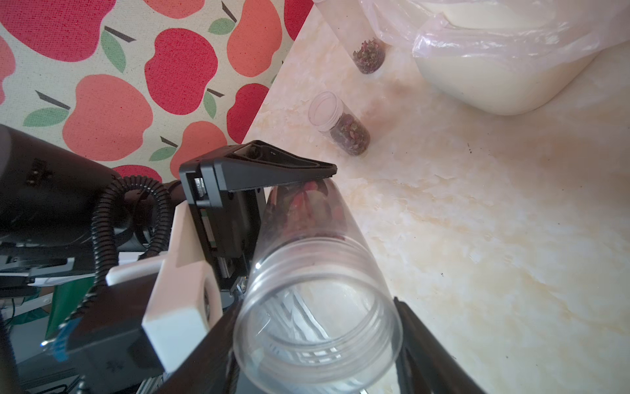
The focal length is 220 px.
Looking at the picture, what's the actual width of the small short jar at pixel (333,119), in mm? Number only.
51

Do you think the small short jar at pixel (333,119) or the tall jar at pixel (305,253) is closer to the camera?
tall jar

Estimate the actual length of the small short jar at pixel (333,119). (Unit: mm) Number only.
125

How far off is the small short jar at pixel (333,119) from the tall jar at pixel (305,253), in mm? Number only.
261

